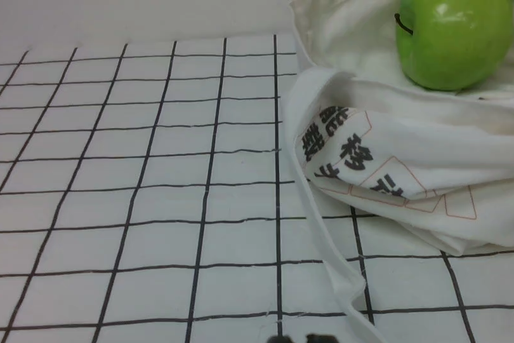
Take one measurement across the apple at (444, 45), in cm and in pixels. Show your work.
Real size ≈ 6.8 cm
Edges: (396, 45), (510, 45)
Size in the image = 510 − 396 = 114 px
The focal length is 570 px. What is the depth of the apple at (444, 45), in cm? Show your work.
Distance = focal length × real size / size in the image = 570 × 6.8 / 114 = 34.0 cm
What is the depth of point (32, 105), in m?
0.463
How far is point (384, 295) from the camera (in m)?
0.304
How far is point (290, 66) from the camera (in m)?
0.504
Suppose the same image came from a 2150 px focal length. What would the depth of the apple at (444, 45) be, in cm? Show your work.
Distance = focal length × real size / size in the image = 2150 × 6.8 / 114 = 128.2 cm
